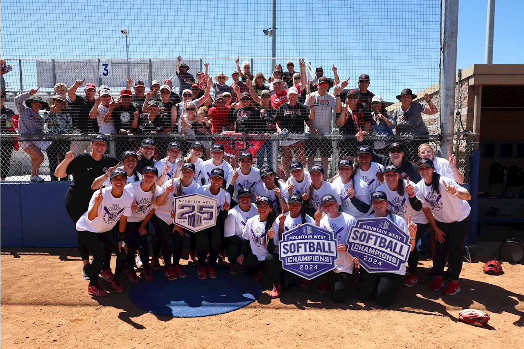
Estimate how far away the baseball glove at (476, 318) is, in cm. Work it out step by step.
Endpoints: (458, 312), (489, 320)
Physical size ≈ 32.8 cm
Apparent size = √((489 - 458)² + (320 - 312)²) = 32 px
Focal length ≈ 380 px
Distance = focal length · physical size / apparent size = 380 · 32.8 / 32 = 389.5 cm
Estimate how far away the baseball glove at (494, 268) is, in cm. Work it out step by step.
Endpoints: (483, 267), (502, 267)
Physical size ≈ 27.4 cm
Apparent size = 502 - 483 = 19 px
Distance = focal length · physical size / apparent size = 380 · 27.4 / 19 = 548.0 cm
